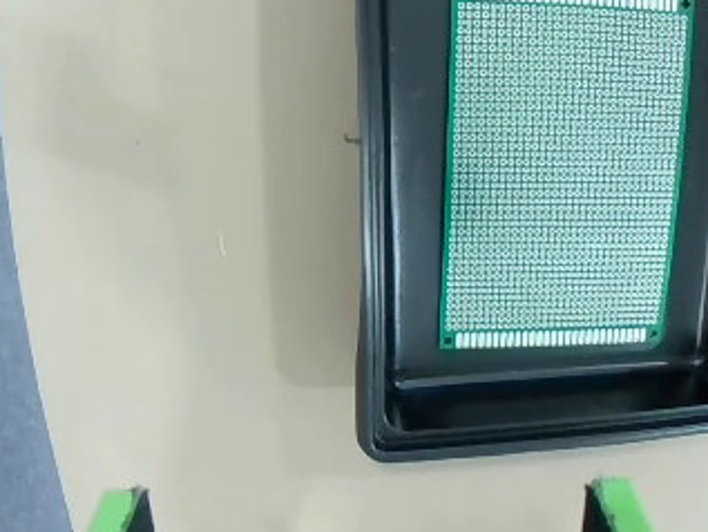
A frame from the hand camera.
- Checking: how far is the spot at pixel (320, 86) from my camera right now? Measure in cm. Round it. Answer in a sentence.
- The depth of the spot at pixel (320, 86) is 24 cm.
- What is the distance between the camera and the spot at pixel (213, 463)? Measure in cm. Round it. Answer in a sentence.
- The spot at pixel (213, 463) is at a depth of 28 cm.
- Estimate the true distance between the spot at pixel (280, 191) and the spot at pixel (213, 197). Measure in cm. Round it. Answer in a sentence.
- The distance separating the spot at pixel (280, 191) and the spot at pixel (213, 197) is roughly 2 cm.
